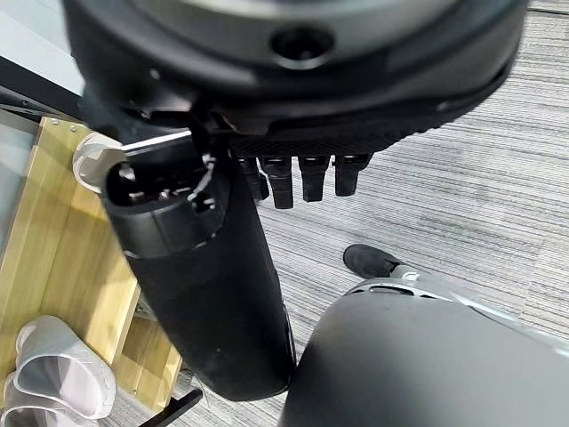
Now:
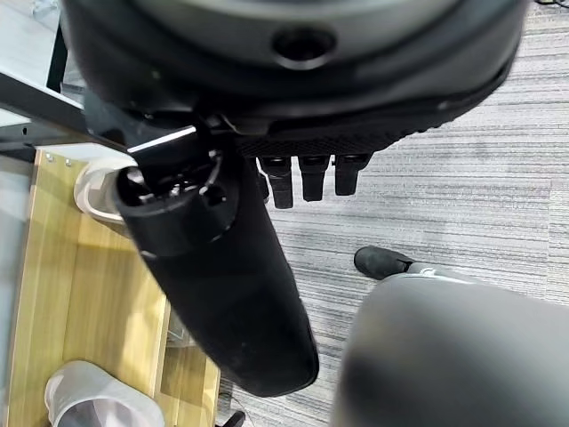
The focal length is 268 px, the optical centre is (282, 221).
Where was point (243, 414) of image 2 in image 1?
[201, 392]
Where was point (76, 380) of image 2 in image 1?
[44, 334]
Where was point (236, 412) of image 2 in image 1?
[194, 389]
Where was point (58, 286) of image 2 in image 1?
[45, 243]
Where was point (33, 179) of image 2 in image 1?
[36, 139]
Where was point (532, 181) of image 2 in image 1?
[524, 235]
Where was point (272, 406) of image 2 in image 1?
hidden
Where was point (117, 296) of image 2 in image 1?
[96, 264]
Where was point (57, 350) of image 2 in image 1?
[35, 301]
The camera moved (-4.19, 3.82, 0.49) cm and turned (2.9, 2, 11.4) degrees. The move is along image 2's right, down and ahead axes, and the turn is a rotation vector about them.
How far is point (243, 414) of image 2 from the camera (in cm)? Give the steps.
Same point in image 1: (201, 392)
Lens distortion: small
Without the rotation = (201, 392) rotated by (-2.9, -2, -11.4) degrees = (226, 428)
Shift in x = 226 - 243 = -17 px
Pixels from centre = 226 - 282 = -56 px
Depth = (focal length · move right - pixels from centre · move ahead) / shift = (268 · (-4.19) - (-56) · 0.49) / (-17) = (-1122.92 - (-27.44)) / (-17) = -1095.48 / (-17) = 64.4 cm
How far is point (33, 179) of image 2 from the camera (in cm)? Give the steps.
Same point in image 1: (36, 139)
Lens distortion: small
Without the rotation = (36, 139) rotated by (-2.9, -2, -11.4) degrees = (10, 203)
Shift in y = 203 - 179 = 24 px
Pixels from centre = 203 - 221 = -18 px
Depth = (focal length · move down - pixels from centre · move ahead) / shift = (268 · 3.82 - (-18) · 0.49) / 24 = (1023.76 - (-8.82)) / 24 = 1032.58 / 24 = 43.0 cm
